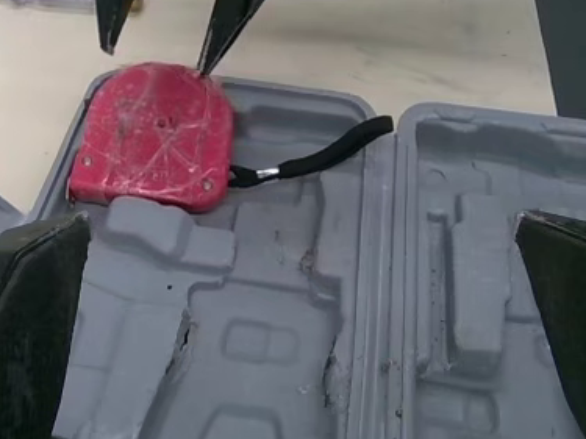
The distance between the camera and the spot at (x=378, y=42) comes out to 30.5 cm.
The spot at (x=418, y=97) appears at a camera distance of 28.5 cm.
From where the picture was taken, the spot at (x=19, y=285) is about 7.0 cm away.
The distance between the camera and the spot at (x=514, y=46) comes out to 30.6 cm.
